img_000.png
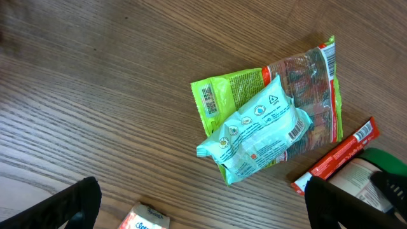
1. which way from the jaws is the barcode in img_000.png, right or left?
right
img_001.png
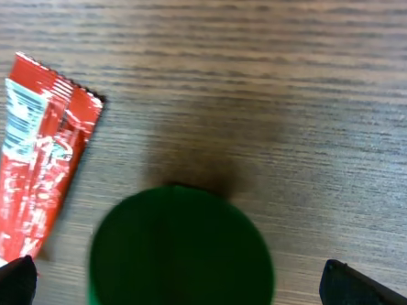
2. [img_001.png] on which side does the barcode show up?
left
